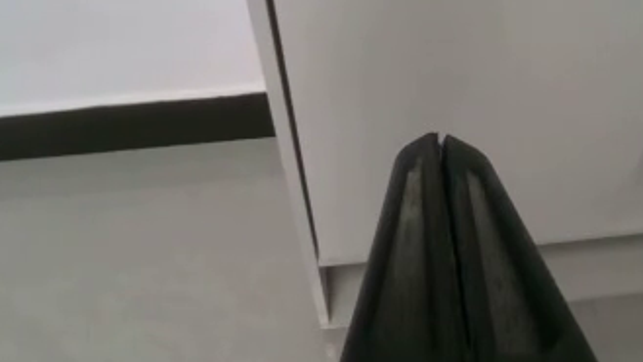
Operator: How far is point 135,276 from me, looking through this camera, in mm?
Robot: Depth: 565 mm.
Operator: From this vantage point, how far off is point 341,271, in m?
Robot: It's about 0.528 m away.
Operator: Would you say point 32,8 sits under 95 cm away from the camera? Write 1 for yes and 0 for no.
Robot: 1
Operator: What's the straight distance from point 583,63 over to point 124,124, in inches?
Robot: 17.0 in
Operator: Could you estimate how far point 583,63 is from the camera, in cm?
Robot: The depth is 32.1 cm.
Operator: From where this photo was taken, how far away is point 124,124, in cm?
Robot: I'd say 61.5 cm.
